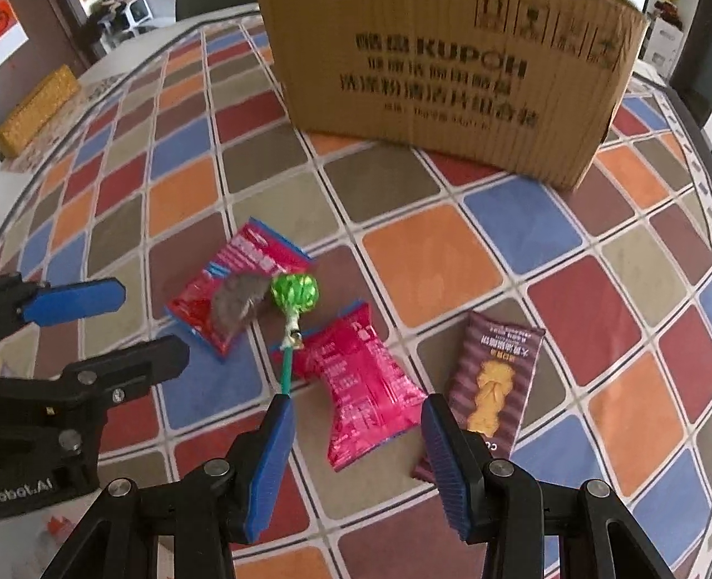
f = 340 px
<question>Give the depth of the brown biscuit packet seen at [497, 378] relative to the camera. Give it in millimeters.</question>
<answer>around 154 mm</answer>
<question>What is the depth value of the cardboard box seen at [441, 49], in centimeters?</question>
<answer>around 15.6 cm</answer>
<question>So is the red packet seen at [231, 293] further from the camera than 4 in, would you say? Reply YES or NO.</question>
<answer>YES</answer>
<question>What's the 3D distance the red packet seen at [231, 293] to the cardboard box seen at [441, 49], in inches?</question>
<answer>around 7.3 in</answer>
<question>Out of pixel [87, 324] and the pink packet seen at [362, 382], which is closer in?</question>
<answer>the pink packet seen at [362, 382]</answer>
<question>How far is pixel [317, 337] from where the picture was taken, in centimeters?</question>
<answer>around 16.5 cm</answer>
